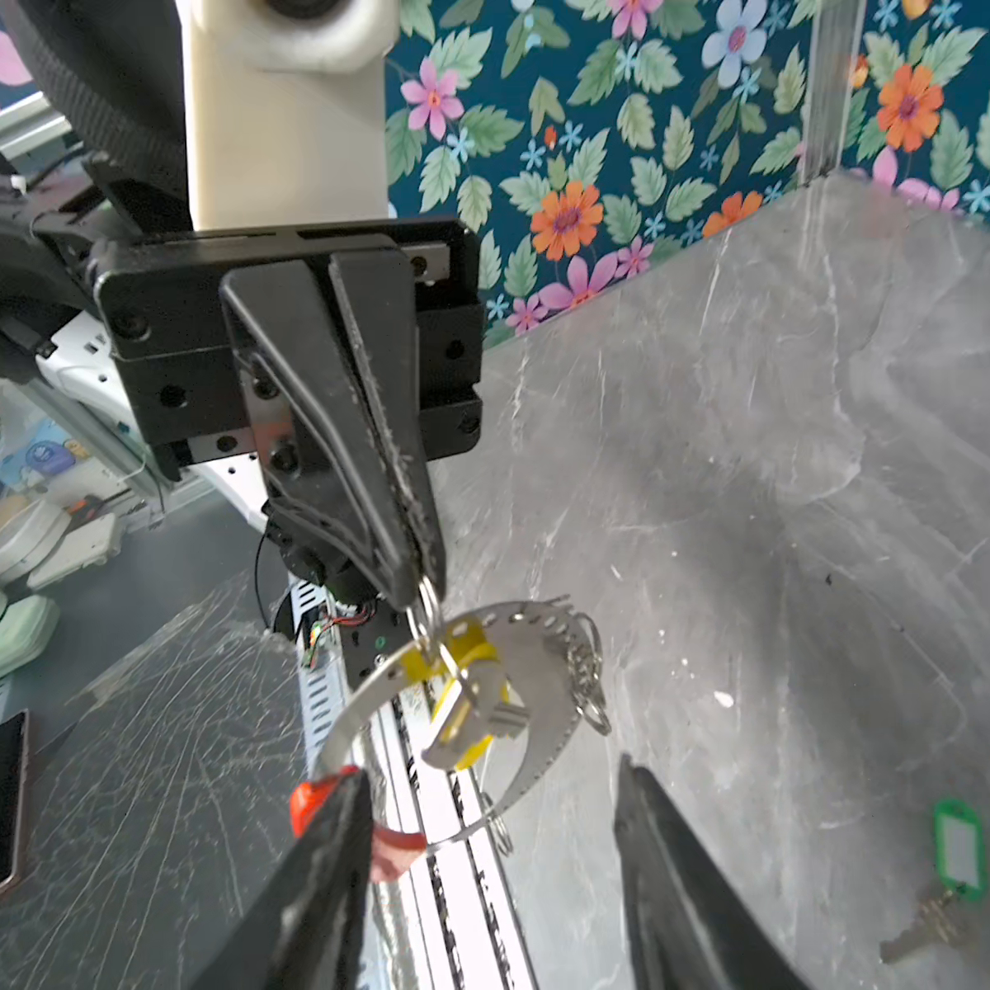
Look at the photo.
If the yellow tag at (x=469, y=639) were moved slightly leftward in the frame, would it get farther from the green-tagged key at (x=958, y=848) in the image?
yes
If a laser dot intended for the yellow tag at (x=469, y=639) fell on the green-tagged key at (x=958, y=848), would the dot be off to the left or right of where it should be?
right
